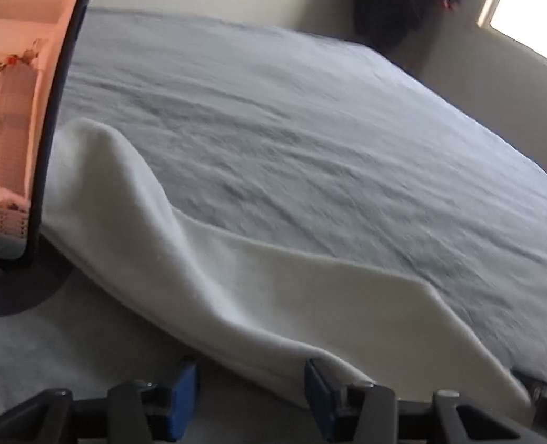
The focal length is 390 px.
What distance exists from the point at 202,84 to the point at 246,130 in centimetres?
12.5

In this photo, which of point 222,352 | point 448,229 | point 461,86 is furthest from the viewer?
point 461,86

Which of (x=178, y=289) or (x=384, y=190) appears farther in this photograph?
(x=384, y=190)

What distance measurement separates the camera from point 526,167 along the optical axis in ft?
3.121

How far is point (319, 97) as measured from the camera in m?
0.586

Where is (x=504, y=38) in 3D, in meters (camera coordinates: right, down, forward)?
(1.390, -1.154, 1.894)

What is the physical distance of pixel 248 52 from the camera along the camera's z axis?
2.343 ft

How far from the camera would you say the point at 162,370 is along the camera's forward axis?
145 millimetres

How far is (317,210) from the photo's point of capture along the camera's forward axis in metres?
0.292

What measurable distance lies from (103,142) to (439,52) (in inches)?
100.28

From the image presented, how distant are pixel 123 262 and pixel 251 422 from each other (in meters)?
0.085

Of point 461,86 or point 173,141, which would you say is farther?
point 461,86

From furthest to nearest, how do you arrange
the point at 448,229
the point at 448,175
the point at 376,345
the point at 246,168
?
the point at 448,175
the point at 448,229
the point at 246,168
the point at 376,345

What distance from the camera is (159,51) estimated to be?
1.778ft

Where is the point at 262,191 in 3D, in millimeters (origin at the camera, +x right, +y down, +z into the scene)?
(-8, -22, 286)

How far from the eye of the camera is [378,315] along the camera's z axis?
0.191 meters

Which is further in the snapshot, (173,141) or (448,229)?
(448,229)

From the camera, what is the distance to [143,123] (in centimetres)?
31.9

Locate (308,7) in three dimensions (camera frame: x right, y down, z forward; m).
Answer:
(0.208, -1.230, 1.999)

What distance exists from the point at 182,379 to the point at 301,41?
3.876 ft

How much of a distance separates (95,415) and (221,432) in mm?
62

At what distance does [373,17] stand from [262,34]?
131.1 centimetres

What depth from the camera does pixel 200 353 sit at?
15.4 centimetres
